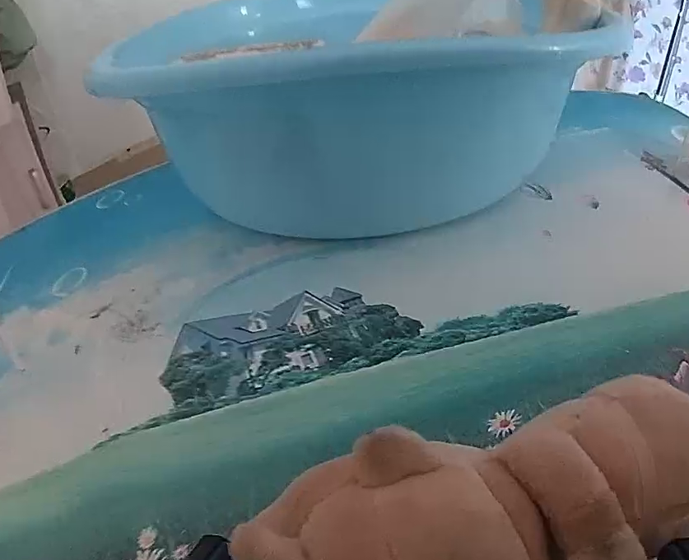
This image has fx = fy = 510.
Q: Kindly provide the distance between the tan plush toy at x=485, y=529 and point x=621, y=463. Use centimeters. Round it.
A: 3 cm.
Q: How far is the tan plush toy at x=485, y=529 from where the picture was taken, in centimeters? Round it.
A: 8 cm.
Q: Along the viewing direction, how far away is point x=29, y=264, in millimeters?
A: 260 mm.
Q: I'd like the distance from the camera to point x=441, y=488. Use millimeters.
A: 84 mm.
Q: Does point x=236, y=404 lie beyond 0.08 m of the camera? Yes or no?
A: Yes.
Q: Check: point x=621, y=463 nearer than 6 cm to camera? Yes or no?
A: No.
